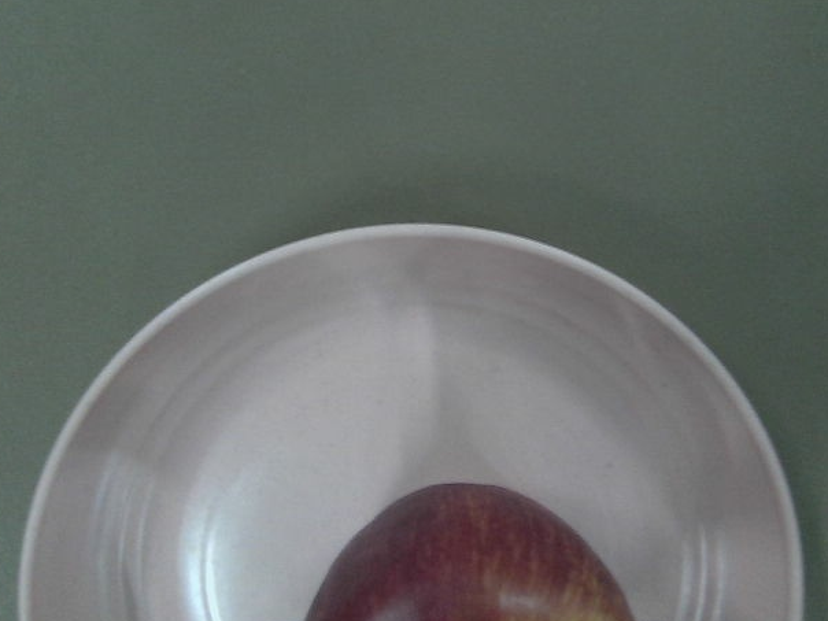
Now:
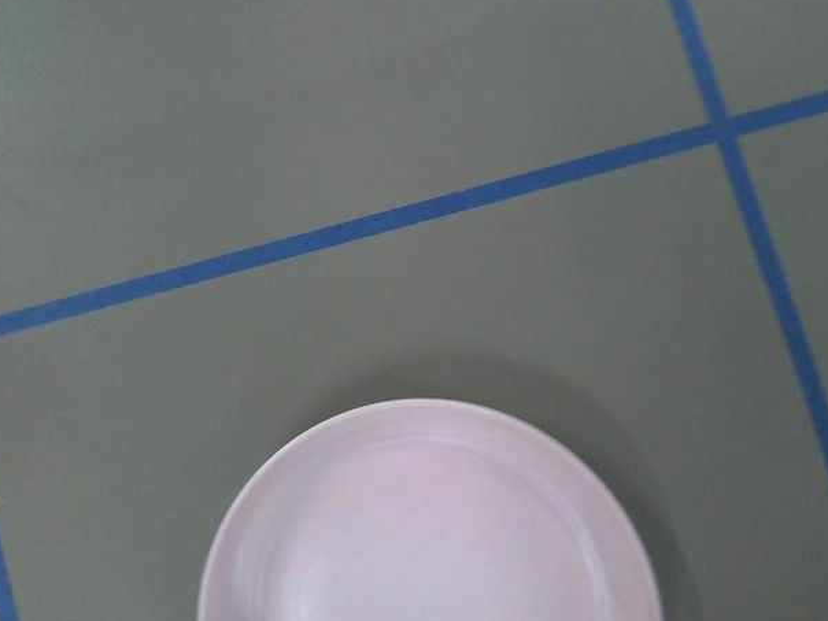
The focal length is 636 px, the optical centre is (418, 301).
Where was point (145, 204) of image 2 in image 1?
out of view
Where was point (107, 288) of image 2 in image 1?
out of view
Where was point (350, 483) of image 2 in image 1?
[334, 352]
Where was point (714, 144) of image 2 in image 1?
out of view
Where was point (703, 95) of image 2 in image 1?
out of view
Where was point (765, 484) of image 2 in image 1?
out of view
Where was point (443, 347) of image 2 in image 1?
[525, 155]
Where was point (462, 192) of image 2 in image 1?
out of view
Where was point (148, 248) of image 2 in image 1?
out of view
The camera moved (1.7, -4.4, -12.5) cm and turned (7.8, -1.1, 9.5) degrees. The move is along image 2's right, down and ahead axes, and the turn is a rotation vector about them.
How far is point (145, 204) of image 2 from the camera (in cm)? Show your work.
Same point in image 1: out of view, so can't triangulate
Depth by eye ≈ 32.0 cm
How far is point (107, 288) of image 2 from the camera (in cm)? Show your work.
Same point in image 1: out of view, so can't triangulate
Depth by eye ≈ 31.9 cm
